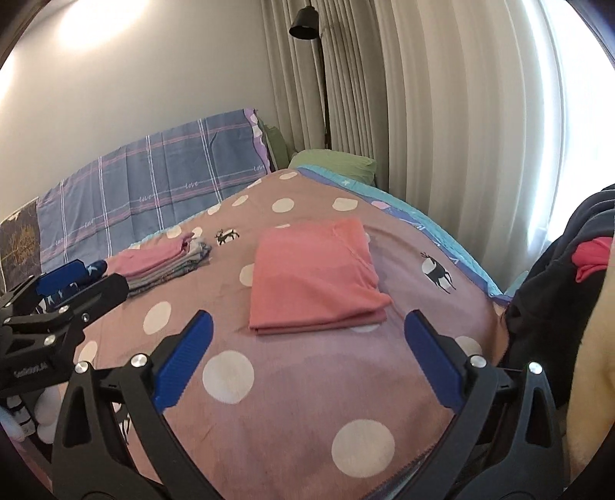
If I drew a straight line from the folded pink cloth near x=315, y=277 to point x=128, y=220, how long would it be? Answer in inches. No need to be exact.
41 inches
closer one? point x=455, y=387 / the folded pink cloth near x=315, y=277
point x=455, y=387
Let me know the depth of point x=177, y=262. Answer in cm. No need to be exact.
43 centimetres
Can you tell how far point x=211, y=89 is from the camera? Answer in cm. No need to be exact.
116 centimetres
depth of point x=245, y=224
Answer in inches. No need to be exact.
27 inches
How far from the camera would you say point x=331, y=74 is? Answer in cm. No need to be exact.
92 centimetres
